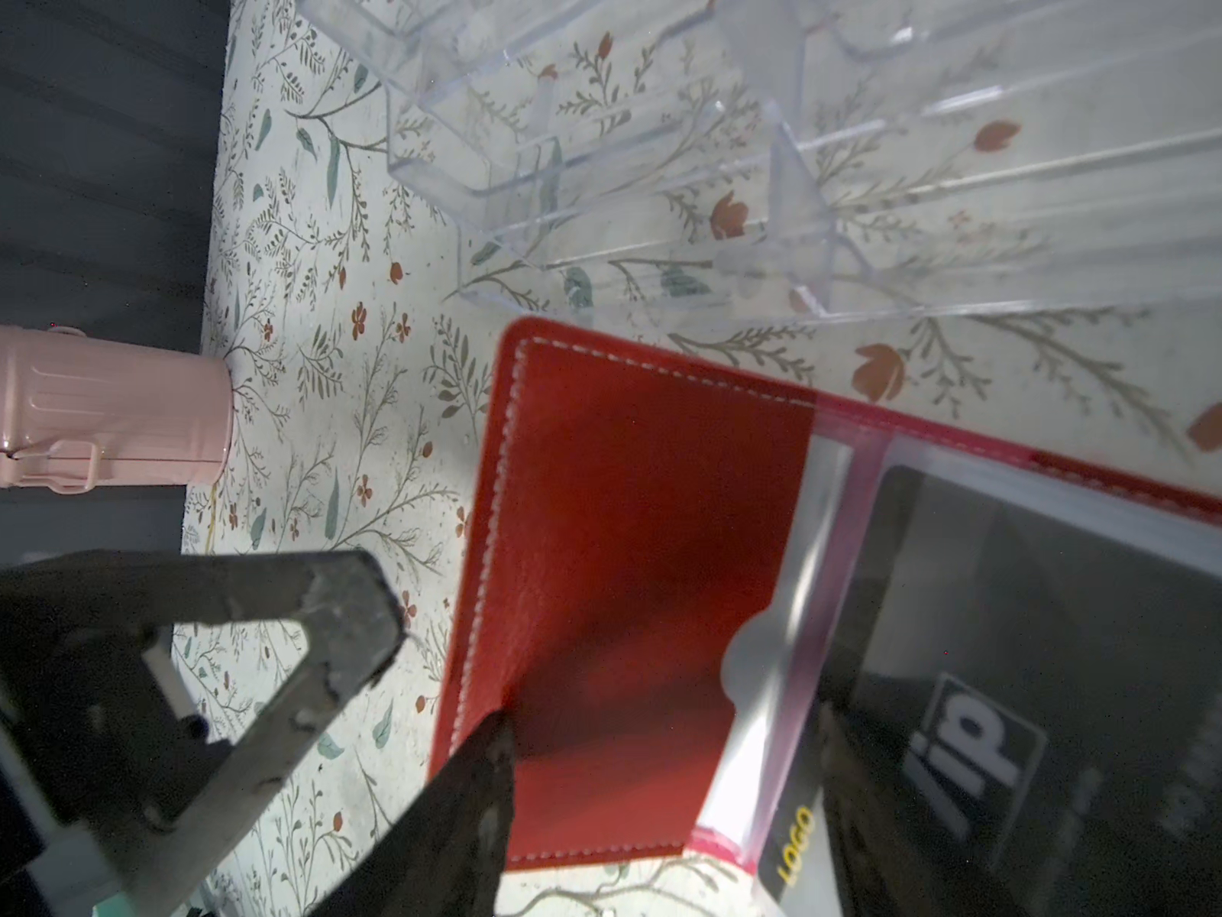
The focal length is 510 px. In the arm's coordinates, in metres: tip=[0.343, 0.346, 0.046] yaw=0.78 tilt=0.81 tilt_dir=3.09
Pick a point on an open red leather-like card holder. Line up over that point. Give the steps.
Open red leather-like card holder: at (623, 516)
Going straight down, the gripper lands at: (710, 725)
Offset right in the picture: about -0.002 m
Offset up in the picture: about 0.039 m
Picture right, in the arm's axes = (cos(yaw), sin(yaw)) = (cos(0.78), sin(0.78)) = (0.711, 0.703)
Picture up, in the arm's axes = (-sin(yaw), cos(yaw)) = (-0.703, 0.711)
Move = offset right * picture right + offset up * picture up = -0.002 * (0.711, 0.703) + 0.039 * (-0.703, 0.711) = (-0.029, 0.026) m
Target = tip + move = (0.343, 0.346) + (-0.029, 0.026) = (0.314, 0.372) m
Length of the move = sqrt((-0.029)^2 + 0.026^2) = 0.039 m
Lined up already (within 0.02 m)? 0.039 >= 0.02, so no
